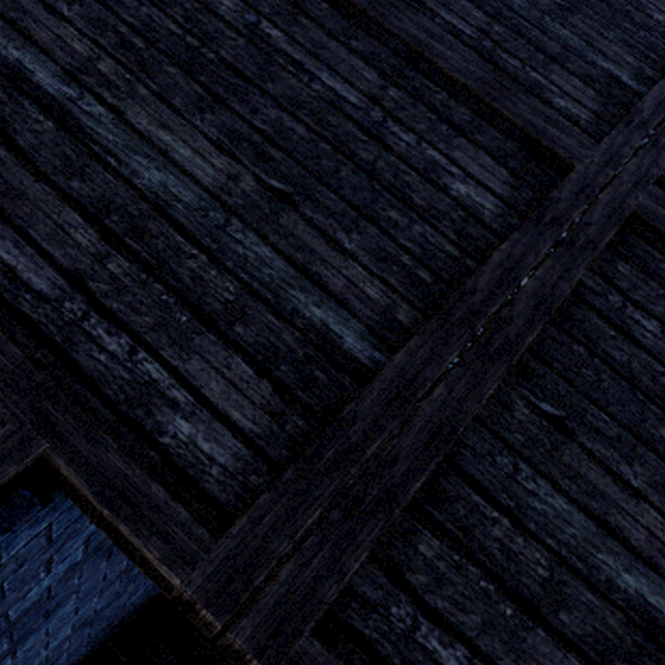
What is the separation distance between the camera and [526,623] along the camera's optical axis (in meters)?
2.08

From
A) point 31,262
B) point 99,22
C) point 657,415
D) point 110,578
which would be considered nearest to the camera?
point 31,262

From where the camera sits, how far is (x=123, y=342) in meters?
2.15

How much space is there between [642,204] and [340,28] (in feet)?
5.82

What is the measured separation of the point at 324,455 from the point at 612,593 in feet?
3.38

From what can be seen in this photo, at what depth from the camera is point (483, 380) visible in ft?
8.32

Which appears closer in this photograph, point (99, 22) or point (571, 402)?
point (571, 402)

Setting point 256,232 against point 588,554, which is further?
point 256,232

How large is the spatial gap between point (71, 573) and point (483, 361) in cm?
190

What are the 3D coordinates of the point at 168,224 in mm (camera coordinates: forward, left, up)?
(2489, 609, 394)

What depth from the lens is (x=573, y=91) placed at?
13.4 ft

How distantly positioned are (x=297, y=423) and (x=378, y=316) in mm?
595

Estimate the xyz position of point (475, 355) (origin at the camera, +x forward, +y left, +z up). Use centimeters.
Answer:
(259, -52, -9)

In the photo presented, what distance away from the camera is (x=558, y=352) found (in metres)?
2.80

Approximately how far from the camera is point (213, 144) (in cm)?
281

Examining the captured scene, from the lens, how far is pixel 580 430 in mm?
2607

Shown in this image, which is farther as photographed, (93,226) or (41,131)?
(41,131)

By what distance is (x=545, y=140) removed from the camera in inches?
142

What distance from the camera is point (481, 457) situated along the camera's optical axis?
2376 millimetres

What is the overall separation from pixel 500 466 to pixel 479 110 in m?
2.04

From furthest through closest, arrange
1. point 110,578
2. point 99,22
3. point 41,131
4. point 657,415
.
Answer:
point 110,578 > point 99,22 > point 657,415 > point 41,131

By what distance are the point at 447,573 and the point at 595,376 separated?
1.14 metres

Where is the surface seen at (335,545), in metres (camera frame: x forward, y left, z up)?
(1.97, 0.00, -0.62)
